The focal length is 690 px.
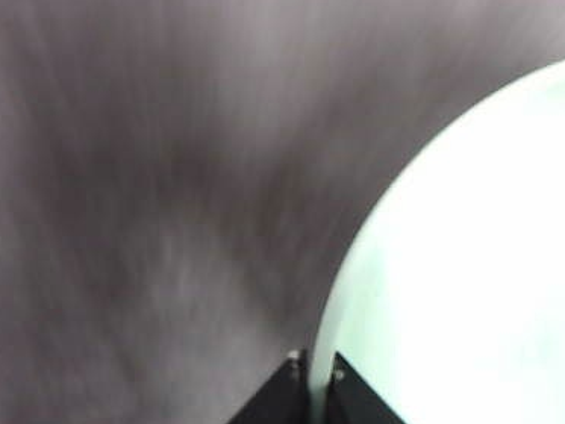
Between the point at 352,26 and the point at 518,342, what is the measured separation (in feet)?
0.446

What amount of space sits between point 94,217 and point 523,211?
0.446ft

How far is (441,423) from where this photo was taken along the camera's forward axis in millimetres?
165

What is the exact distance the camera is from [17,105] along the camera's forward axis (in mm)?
234

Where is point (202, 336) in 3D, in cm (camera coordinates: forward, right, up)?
(22.5, -2.6, -4.1)

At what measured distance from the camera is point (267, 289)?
0.231m

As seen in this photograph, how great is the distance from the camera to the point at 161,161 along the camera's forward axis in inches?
9.30

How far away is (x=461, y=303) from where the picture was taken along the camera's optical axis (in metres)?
0.168

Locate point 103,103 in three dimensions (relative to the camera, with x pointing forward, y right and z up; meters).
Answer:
(0.238, -0.060, 0.037)

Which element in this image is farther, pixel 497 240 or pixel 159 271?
pixel 159 271

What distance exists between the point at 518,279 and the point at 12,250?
0.155 m

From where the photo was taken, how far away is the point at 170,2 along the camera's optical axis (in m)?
0.249

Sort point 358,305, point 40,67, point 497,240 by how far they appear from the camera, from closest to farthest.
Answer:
point 358,305 → point 497,240 → point 40,67

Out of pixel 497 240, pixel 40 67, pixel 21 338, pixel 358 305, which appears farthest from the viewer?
pixel 40 67

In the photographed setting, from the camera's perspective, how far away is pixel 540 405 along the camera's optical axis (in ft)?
0.565

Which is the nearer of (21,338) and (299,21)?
(21,338)

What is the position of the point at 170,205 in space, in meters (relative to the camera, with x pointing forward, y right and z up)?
(0.233, -0.038, 0.002)

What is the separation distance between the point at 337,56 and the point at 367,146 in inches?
1.38

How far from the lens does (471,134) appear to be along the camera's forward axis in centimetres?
14.8

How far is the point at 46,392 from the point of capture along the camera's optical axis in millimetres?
215

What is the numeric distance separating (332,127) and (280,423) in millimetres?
160

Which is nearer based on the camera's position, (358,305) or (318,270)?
(358,305)
